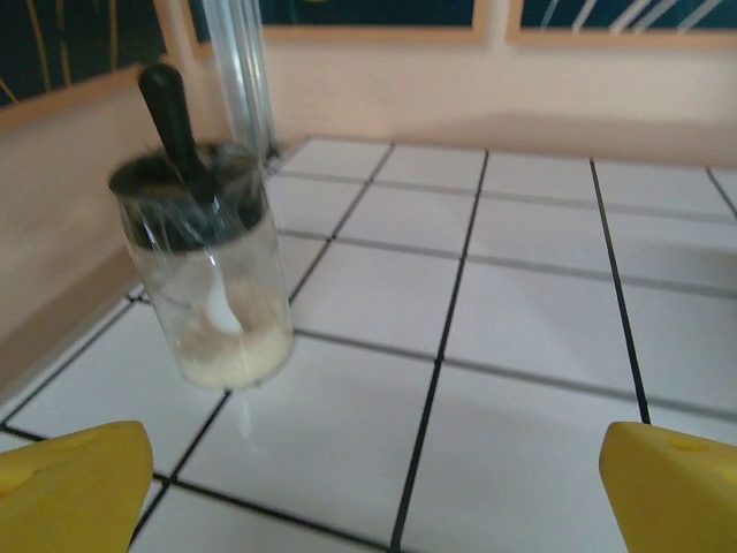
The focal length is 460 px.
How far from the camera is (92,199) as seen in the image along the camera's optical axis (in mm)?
344

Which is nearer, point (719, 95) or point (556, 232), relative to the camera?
point (556, 232)

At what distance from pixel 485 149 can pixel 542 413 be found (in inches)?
12.99

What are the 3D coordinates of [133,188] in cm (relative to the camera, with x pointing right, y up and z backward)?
(-9.1, 3.5, -17.7)

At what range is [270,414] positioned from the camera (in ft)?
0.72

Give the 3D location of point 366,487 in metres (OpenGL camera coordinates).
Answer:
(0.000, -0.087, -0.190)

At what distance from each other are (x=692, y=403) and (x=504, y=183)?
0.24m

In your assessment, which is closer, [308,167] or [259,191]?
[259,191]

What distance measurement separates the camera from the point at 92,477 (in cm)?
7.6

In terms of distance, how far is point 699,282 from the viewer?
289 millimetres

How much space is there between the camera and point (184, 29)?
0.41m

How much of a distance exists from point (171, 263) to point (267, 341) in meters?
0.07

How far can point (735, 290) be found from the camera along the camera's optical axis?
0.925 feet

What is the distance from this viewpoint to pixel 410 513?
181 millimetres

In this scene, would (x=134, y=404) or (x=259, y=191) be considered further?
(x=134, y=404)

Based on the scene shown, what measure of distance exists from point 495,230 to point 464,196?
5.8cm

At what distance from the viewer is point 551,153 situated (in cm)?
46.0

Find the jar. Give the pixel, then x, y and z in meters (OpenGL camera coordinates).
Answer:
[207,275], at (-0.068, 0.001, -0.194)
